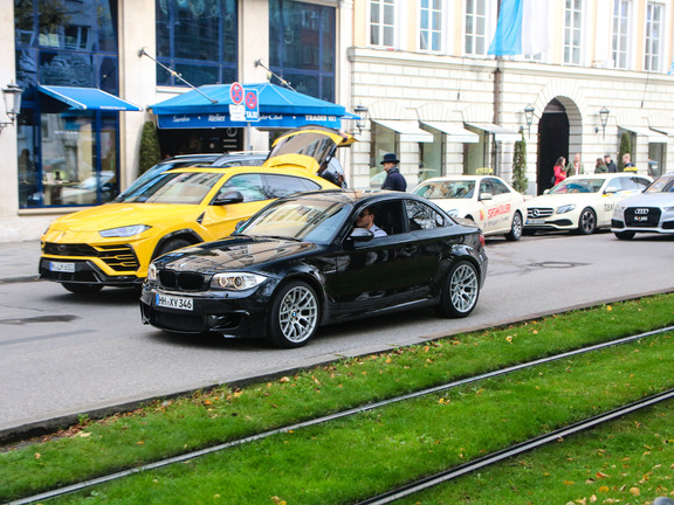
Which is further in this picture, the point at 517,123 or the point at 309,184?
the point at 517,123

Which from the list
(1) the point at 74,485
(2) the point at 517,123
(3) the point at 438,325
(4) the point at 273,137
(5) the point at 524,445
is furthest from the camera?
(2) the point at 517,123

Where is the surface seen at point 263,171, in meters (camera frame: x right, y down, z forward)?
(-1.07, -1.19, 13.55)

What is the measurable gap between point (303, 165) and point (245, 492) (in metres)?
13.1

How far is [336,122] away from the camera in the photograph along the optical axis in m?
24.0

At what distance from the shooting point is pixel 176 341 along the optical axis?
926 cm

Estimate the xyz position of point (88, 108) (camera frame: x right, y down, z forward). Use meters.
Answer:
(-5.54, -3.22, 20.55)

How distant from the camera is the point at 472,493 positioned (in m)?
5.21

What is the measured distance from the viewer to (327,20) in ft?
92.1

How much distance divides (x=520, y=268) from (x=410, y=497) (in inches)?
455

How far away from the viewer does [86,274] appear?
11.6 m

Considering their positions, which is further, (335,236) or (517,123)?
(517,123)

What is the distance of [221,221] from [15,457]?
24.0ft

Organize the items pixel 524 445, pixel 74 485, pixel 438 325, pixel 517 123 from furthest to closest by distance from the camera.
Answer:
pixel 517 123 → pixel 438 325 → pixel 524 445 → pixel 74 485

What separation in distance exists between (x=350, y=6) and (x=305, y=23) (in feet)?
6.39

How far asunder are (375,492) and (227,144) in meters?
20.8

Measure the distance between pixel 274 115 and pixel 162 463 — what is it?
17454 mm

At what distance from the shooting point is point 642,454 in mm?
5926

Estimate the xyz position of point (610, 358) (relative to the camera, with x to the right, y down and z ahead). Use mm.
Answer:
(2569, 996, 8748)

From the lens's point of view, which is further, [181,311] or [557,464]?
[181,311]

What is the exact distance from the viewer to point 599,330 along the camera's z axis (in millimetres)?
9836

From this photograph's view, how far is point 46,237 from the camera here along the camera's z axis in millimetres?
12042

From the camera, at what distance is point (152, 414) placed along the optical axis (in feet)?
21.0
